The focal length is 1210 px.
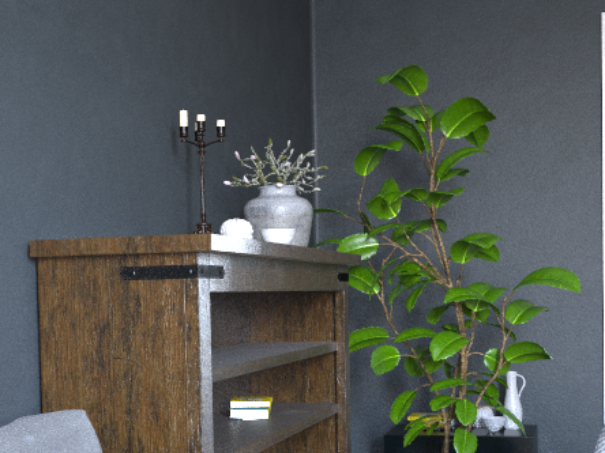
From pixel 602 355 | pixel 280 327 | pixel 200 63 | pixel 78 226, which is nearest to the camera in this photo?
pixel 78 226

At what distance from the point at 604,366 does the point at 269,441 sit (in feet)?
8.60

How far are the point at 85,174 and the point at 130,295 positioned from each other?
0.54 m

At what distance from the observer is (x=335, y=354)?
4543mm

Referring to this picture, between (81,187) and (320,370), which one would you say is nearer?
(81,187)

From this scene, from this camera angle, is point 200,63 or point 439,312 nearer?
point 200,63

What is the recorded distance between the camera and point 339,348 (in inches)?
176

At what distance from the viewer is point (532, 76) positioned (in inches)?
229

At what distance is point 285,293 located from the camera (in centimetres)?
460

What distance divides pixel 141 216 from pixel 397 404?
172cm

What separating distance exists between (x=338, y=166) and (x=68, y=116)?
2.96 metres

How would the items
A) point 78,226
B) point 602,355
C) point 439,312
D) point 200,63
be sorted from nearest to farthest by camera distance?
point 78,226
point 200,63
point 439,312
point 602,355

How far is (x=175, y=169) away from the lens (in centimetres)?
397

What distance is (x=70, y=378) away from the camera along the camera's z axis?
2.85 m

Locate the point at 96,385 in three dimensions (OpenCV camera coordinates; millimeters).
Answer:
(-491, 377, 2831)

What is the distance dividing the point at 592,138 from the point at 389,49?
1048mm

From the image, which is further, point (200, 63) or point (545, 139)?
point (545, 139)

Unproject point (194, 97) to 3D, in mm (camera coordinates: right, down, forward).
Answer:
(-373, -440, 4203)

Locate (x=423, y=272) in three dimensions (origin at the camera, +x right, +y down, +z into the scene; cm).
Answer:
(48, 19, 484)

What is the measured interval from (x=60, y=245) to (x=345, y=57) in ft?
11.2

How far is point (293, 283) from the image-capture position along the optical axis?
12.2 feet

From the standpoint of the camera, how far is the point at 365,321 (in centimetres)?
593

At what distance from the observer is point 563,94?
578 centimetres
